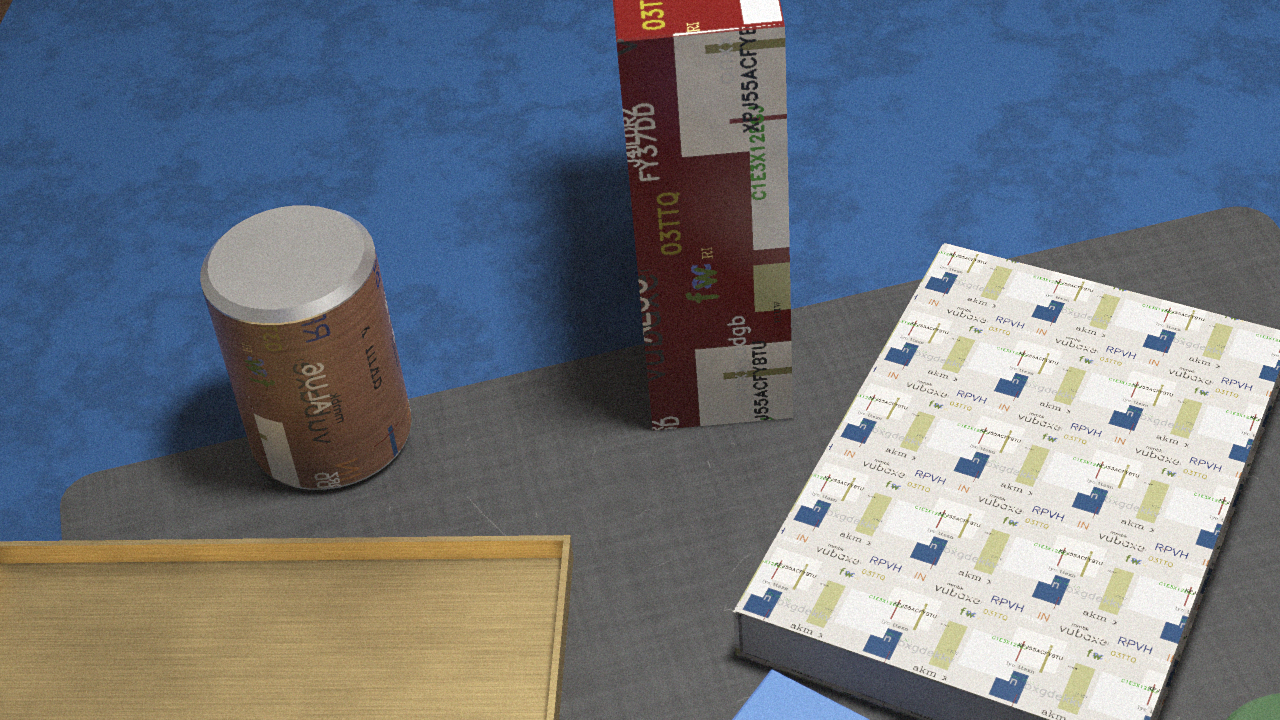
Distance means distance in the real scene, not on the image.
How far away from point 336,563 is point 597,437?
13.1cm

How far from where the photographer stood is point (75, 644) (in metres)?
0.814

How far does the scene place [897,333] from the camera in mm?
876

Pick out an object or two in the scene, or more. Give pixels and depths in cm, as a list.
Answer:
- box (709, 205): 79.2 cm

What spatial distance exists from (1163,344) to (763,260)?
7.40 inches

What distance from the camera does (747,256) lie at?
2.666ft

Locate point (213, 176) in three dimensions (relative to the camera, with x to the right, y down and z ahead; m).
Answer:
(-0.228, -0.098, 1.041)

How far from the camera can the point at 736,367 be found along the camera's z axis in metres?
0.858

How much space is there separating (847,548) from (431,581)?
0.177 metres

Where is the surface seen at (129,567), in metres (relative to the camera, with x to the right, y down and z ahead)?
(-0.221, 0.090, 0.843)

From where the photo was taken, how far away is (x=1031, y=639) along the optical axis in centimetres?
75.0

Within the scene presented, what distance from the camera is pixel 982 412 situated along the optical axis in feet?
2.747

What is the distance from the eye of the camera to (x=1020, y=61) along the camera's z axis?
106.4cm

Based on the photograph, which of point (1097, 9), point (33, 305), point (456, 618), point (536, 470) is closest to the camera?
point (456, 618)

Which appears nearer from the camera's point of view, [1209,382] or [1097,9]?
[1209,382]

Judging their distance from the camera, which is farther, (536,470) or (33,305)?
(33,305)

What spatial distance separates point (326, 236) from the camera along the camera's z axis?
82.6cm

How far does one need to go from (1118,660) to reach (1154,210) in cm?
30.6
